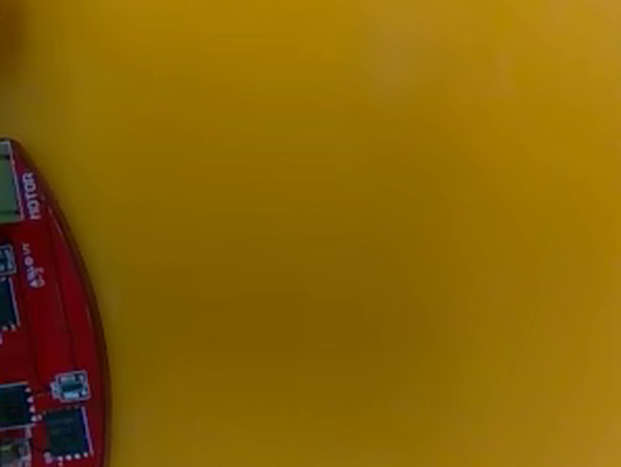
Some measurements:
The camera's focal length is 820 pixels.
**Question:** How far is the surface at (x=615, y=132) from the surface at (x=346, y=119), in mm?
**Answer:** The 3D distance between the surface at (x=615, y=132) and the surface at (x=346, y=119) comes to 29 millimetres.

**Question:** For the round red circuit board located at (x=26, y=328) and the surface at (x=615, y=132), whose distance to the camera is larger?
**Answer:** Checking the round red circuit board located at (x=26, y=328) against the surface at (x=615, y=132), the farther from the camera turns out to be the round red circuit board located at (x=26, y=328).

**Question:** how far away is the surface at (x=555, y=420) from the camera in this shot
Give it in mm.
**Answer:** The range from the camera to the surface at (x=555, y=420) is 87 millimetres.

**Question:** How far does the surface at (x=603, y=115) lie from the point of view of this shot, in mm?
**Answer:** The surface at (x=603, y=115) lies at roughly 82 millimetres from the camera.

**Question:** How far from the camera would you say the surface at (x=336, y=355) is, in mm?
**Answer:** The surface at (x=336, y=355) appears at a camera distance of 96 millimetres.

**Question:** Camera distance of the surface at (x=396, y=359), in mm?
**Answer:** The surface at (x=396, y=359) lies at roughly 93 millimetres from the camera.

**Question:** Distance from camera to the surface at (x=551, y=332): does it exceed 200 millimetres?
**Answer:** no

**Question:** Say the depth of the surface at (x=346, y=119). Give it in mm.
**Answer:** The distance from the camera to the surface at (x=346, y=119) is 93 millimetres.

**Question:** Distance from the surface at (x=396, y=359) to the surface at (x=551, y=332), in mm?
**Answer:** The real-world distance between the surface at (x=551, y=332) and the surface at (x=396, y=359) is approximately 18 millimetres.

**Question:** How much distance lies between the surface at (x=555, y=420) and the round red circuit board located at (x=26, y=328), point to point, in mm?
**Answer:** The straight-line distance between the surface at (x=555, y=420) and the round red circuit board located at (x=26, y=328) is 68 millimetres.

